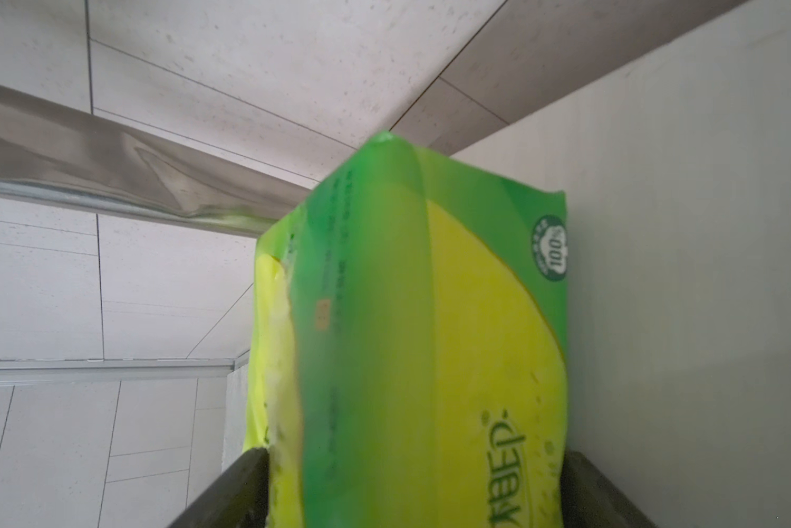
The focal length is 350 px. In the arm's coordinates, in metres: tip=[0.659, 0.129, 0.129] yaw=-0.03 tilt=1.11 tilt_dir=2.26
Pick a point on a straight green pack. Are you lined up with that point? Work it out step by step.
Straight green pack: at (406, 397)
Where the gripper would land if lowered straight down: (497, 449)
Error right in the picture ≈ 0.028 m (as if seen from straight overhead; perspective puts the point's pixel left of the landing spot)
Error up in the picture ≈ 0.019 m
Picture right, in the arm's axes = (cos(yaw), sin(yaw)) = (cos(-0.03), sin(-0.03)) = (1.000, -0.030)
Picture up, in the arm's axes = (-sin(yaw), cos(yaw)) = (0.030, 1.000)
Move = error right × picture right + error up × picture up = 0.028 × (1.000, -0.030) + 0.019 × (0.030, 1.000) = (0.029, 0.018) m
New position = tip + move = (0.659, 0.129) + (0.029, 0.018) = (0.688, 0.147) m
Length of the move = √(0.029² + 0.018²) = 0.034 m
Lined up (within 0.02 m)? 0.034 ≥ 0.02, so no
